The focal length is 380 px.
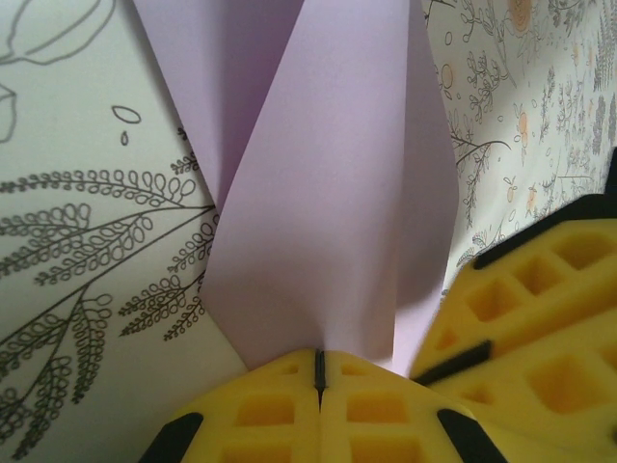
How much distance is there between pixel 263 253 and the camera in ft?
0.262

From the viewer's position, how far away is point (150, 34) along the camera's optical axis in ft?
0.209

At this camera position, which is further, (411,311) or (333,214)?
(411,311)

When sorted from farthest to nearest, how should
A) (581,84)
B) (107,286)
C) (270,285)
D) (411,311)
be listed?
(581,84) → (411,311) → (270,285) → (107,286)

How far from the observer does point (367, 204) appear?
0.091 m

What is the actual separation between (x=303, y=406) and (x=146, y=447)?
0.031 metres

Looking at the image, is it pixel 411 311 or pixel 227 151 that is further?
pixel 411 311

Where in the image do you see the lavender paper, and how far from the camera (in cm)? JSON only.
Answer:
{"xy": [337, 193], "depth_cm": 8.5}

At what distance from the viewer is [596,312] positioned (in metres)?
0.080

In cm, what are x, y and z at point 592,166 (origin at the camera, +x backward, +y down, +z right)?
(-36.8, -6.5, 27.8)

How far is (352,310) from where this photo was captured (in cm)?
9.7

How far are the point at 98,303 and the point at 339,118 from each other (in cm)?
5.8

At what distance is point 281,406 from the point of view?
0.233 ft

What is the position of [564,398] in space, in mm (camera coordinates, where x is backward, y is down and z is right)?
(-72, 32, 49)

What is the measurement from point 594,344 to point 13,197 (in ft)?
0.328

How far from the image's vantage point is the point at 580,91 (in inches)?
12.07

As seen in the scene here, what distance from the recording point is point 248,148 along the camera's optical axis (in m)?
0.075
